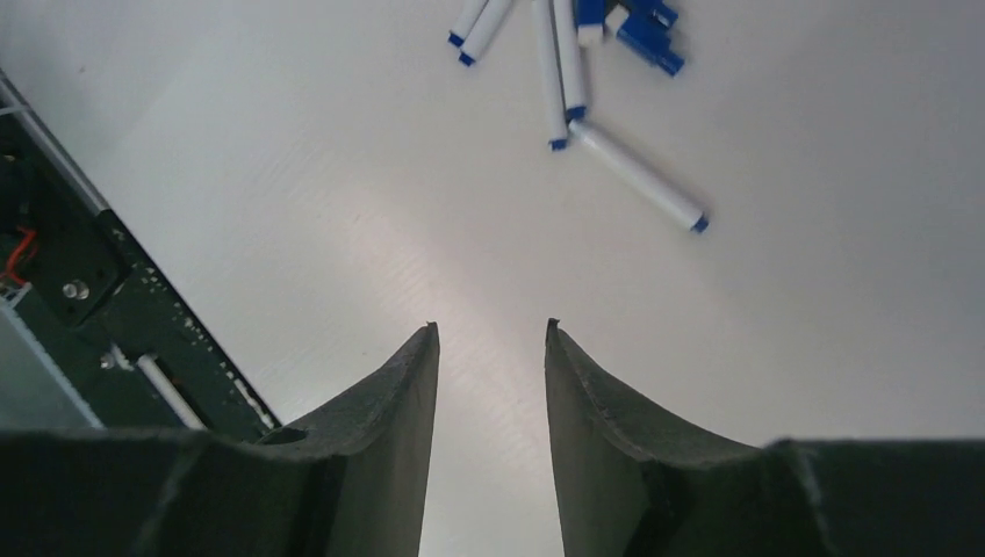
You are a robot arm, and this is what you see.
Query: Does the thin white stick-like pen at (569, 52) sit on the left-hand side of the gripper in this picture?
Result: Nope.
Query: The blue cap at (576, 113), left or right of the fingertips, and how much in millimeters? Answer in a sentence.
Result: The horizontal offset in the image from the tool tip to the blue cap at (576, 113) is 41 mm right.
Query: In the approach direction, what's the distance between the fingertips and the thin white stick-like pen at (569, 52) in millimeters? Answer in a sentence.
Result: Projected onto the approach axis, the distance from the fingertips to the thin white stick-like pen at (569, 52) comes to 152 mm.
